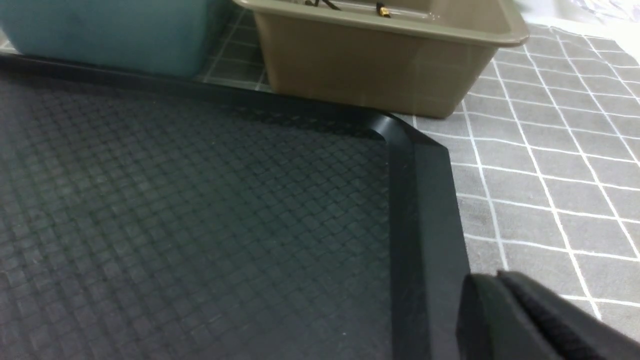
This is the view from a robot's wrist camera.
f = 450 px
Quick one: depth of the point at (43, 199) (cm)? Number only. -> 28
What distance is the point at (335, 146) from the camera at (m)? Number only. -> 0.36
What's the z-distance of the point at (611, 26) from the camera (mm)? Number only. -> 626
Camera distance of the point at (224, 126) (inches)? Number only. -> 14
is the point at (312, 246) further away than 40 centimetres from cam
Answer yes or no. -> No
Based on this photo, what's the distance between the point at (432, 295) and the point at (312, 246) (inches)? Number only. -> 3
